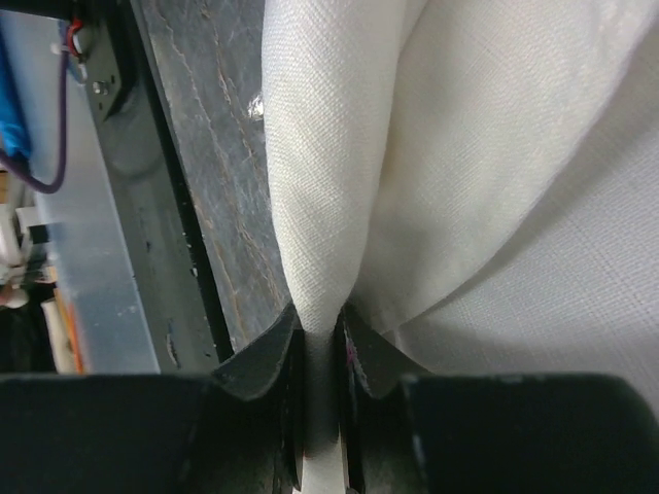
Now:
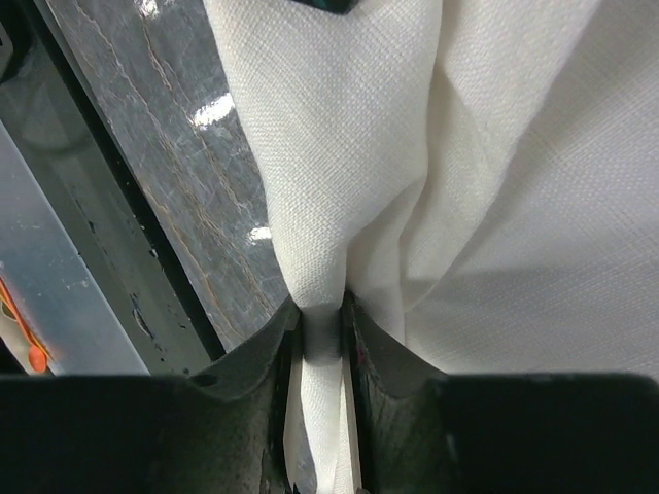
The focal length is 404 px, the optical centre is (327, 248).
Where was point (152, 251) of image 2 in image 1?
[193, 270]
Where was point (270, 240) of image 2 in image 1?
hidden
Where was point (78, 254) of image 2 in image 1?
[133, 277]
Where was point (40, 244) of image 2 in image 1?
[106, 270]
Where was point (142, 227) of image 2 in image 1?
[189, 246]
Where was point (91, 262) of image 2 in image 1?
[141, 286]
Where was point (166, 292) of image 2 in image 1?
[198, 315]
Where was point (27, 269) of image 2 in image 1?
[92, 297]
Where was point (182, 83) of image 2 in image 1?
[240, 96]
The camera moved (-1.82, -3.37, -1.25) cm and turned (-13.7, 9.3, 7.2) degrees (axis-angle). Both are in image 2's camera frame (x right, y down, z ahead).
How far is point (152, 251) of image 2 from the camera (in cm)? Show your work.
Same point in image 1: (193, 270)
Lens distortion: small
Corrected for the turn = (193, 270) rotated by (13.7, -9.3, -7.2) degrees = (111, 193)
Disparity in y = 193 - 251 = -58 px
Pixels from centre = 193 - 248 = -55 px
Depth = (focal length * move down - pixels from centre * move ahead) / disparity = (404 * (-3.37) - (-55) * (-1.25)) / (-58) = (-1361.48 - 68.75) / (-58) = -1430.23 / (-58) = 24.7 cm
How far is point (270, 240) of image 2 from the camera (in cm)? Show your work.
Same point in image 1: hidden, so can't triangulate
Estimated depth ~ 17.5 cm
